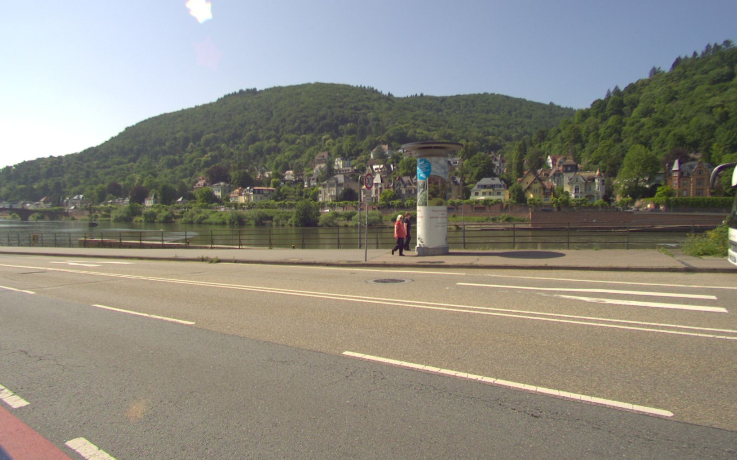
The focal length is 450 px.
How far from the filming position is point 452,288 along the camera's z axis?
34.0 ft

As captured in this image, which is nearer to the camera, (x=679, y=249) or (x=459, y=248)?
(x=679, y=249)

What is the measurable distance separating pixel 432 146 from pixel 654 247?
884 cm

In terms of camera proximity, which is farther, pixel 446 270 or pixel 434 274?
pixel 446 270

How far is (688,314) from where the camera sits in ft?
24.0

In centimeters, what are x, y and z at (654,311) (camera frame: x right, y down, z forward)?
(467, 129, 771)

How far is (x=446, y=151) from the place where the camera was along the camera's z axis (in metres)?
17.5

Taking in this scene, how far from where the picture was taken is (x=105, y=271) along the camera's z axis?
15575mm

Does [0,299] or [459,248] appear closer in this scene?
[0,299]

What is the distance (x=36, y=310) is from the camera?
7840mm

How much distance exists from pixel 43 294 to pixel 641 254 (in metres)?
17.4

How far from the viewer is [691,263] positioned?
13392 mm

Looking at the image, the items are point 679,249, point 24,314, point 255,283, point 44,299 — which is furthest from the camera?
point 679,249

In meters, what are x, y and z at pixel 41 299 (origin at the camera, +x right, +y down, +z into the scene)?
(-6.89, 1.44, 9.03)

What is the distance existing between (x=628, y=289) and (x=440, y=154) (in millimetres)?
8785

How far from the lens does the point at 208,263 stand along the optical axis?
740 inches

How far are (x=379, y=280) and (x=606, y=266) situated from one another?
6774 mm

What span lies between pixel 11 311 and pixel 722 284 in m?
14.7

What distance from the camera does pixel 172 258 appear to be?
20.6 meters

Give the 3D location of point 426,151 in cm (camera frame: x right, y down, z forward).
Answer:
(221, -295, 1732)

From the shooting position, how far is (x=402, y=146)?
1772cm

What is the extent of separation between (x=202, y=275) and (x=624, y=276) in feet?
39.6

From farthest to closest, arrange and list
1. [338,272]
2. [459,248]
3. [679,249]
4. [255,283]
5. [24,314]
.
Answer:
[459,248] → [679,249] → [338,272] → [255,283] → [24,314]
